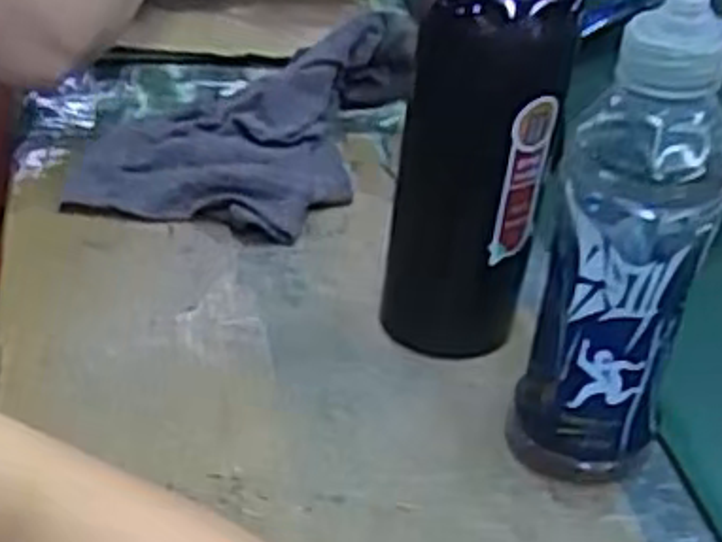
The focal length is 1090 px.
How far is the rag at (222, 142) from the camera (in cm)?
78.8
